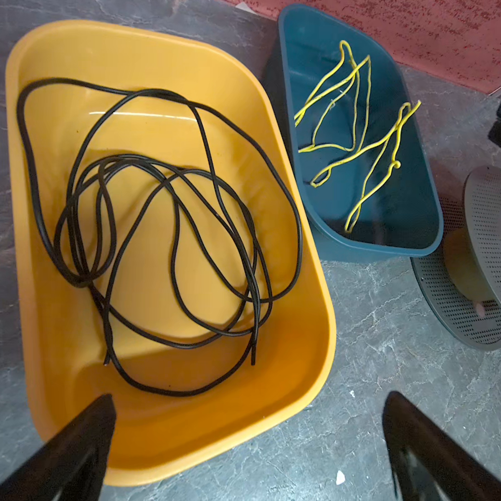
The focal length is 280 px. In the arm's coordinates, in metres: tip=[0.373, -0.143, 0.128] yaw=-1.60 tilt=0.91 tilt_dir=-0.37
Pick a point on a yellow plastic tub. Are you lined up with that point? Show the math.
Yellow plastic tub: at (154, 433)
Spot straight below the gripper: (179, 390)
Offset right in the picture ≈ -0.017 m
Offset up in the picture ≈ -0.018 m
Picture right, in the arm's axes = (cos(yaw), sin(yaw)) = (cos(-1.60), sin(-1.60)) = (-0.029, -1.000)
Picture up, in the arm's axes = (-sin(yaw), cos(yaw)) = (1.000, -0.029)
Move = offset right × picture right + offset up × picture up = -0.017 × (-0.029, -1.000) + (-0.018) × (1.000, -0.029) = (-0.018, 0.018) m
New position = tip + move = (0.373, -0.143) + (-0.018, 0.018) = (0.355, -0.125) m
Distance to move = √((-0.018)² + 0.018²) = 0.025 m
Lined up (within 0.02 m)? 0.025 ≥ 0.02, so no
